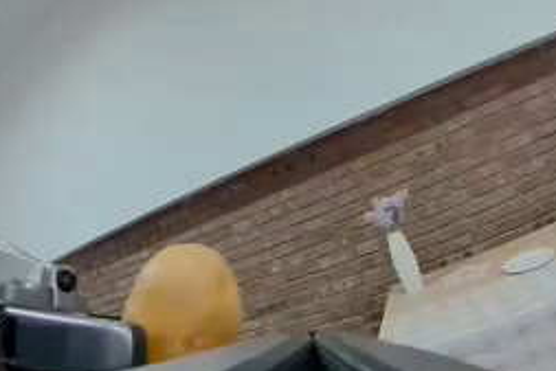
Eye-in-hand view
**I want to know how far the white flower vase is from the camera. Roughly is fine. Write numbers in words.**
One hundred seven centimetres.

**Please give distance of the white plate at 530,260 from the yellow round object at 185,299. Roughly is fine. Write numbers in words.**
Ninety-nine centimetres.

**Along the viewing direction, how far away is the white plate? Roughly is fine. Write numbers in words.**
Eighty-three centimetres.

